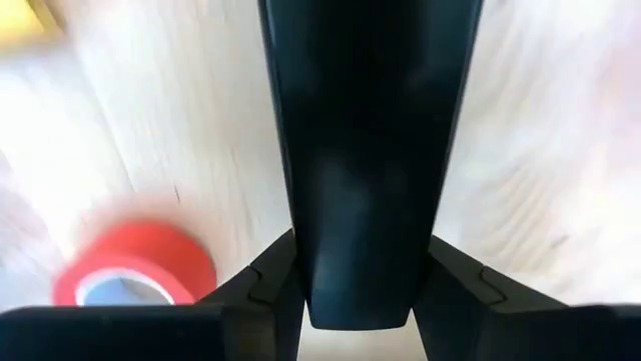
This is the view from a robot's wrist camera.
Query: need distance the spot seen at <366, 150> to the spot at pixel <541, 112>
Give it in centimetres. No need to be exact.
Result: 11 centimetres
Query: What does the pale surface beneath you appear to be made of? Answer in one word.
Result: Wood
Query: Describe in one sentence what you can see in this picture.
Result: A long, glossy black object extends down between two dark gripper fingers over a pale wood-grain surface, with a blurry red ring-shaped item at the lower left and something yellow in the top-left corner.
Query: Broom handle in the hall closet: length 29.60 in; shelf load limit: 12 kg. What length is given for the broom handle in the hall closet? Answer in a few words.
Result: 29.60 in
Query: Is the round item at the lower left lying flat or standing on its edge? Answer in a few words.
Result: Lying flat
